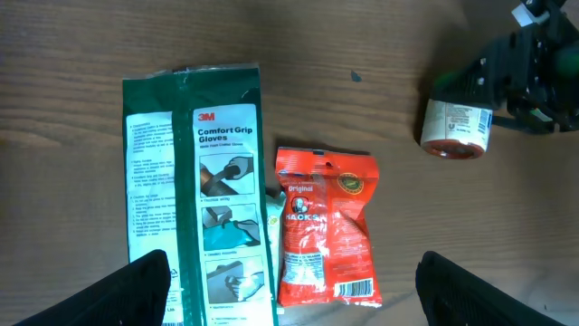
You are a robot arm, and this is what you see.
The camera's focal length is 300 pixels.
Query: Direction check: does moving the red snack bag at x=328, y=179 to the green packet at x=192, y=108 mean going left or right in the image?
Result: left
Query: Does 0.4 m of forward motion undershoot the green packet, in terms of where the gripper's fingertips end up? Answer yes or no.
Result: no
